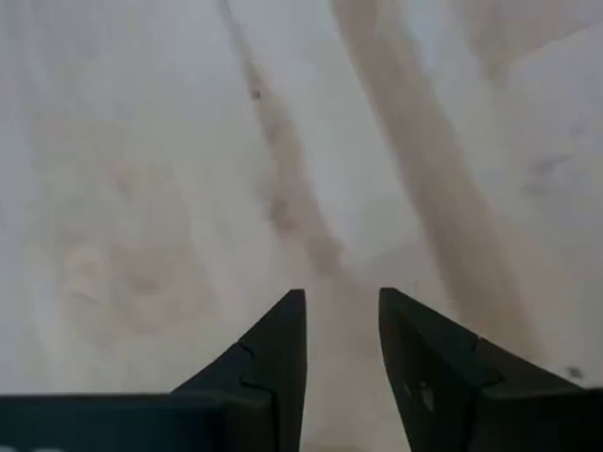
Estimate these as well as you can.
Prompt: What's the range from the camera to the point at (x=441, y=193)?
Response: Close to 16.3 centimetres.

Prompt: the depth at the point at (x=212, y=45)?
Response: The point at (x=212, y=45) sits about 18.5 centimetres away.

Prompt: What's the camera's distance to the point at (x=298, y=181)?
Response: 17.4 centimetres, roughly.

